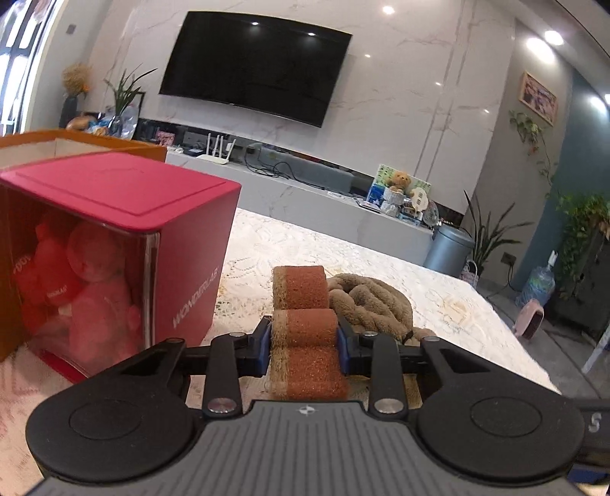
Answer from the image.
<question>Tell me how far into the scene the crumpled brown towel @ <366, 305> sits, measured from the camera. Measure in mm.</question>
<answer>I'd estimate 226 mm.</answer>
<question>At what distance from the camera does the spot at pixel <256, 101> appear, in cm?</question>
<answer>Somewhere near 150.8 cm.</answer>
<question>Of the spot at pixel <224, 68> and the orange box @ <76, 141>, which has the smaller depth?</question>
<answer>It's the orange box @ <76, 141>.</answer>
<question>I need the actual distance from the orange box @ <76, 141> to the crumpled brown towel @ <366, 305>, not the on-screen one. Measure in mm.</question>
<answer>My estimate is 400 mm.</answer>
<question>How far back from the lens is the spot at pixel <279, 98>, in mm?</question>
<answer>The spot at pixel <279, 98> sits about 1495 mm away.</answer>
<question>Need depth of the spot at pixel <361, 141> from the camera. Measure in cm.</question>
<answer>I'd say 165.0 cm.</answer>
